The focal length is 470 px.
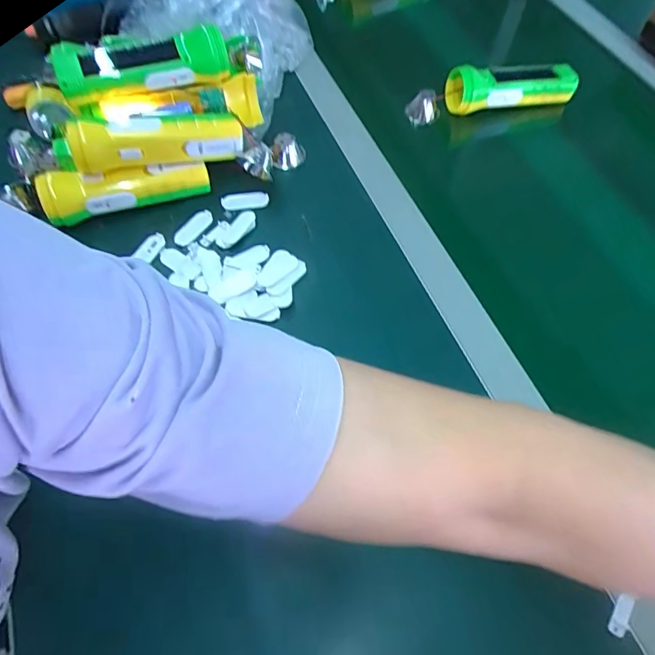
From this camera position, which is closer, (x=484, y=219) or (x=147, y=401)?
(x=147, y=401)

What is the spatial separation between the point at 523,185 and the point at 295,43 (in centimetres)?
88.7

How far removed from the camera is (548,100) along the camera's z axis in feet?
2.07

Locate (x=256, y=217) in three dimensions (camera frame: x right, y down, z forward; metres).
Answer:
(-0.078, -0.120, 0.514)

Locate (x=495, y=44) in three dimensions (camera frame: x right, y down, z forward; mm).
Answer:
(352, -594, 990)

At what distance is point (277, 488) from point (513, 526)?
104 millimetres

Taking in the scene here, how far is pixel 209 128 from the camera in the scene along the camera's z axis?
0.47 m

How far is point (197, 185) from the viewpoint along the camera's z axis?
504 mm

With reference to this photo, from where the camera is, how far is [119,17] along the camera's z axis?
2.066 feet

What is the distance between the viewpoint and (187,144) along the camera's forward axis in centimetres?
46.9

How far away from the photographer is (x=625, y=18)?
109.0cm

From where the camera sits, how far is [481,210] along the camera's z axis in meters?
1.46

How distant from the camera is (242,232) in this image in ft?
1.64

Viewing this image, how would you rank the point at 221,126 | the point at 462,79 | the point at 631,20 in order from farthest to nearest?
the point at 631,20
the point at 462,79
the point at 221,126

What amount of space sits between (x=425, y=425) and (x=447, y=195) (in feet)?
4.69

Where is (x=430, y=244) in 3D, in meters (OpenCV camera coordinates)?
(0.203, -0.164, 0.930)

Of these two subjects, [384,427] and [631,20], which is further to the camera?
[631,20]

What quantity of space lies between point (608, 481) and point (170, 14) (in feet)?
2.19

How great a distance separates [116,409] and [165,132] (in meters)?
0.40

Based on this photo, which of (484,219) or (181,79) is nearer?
(181,79)

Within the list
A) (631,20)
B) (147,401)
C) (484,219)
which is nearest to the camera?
(147,401)

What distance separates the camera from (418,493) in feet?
0.60

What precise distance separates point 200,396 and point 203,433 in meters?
0.01
